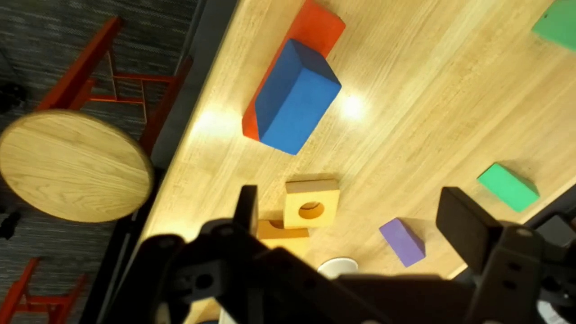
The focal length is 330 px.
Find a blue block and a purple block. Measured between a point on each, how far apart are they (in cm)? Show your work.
Blue block: pixel (300, 88), depth: about 25.5 cm
Purple block: pixel (407, 244), depth: about 53.3 cm
Offset across the image: about 26.3 cm
Depth offset = 53.3 - 25.5 = 27.8 cm
Total distance = sqrt(offset across the image^2 + depth offset^2) = sqrt(26.3^2 + 27.8^2) = 38.3 cm
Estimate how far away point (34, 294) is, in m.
2.076
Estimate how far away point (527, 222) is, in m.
0.595
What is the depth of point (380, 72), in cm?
37.7
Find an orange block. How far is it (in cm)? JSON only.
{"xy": [317, 28], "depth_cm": 30.5}
